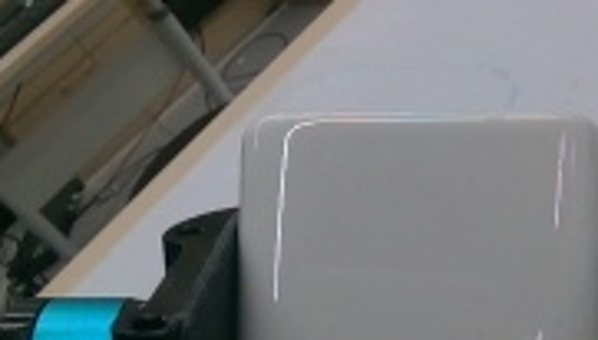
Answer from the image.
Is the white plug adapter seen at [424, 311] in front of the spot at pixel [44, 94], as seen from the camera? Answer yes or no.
Yes.

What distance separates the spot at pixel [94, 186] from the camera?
About 2515 millimetres.

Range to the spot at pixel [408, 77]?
About 393 millimetres.

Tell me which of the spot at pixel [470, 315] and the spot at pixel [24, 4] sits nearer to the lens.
The spot at pixel [470, 315].

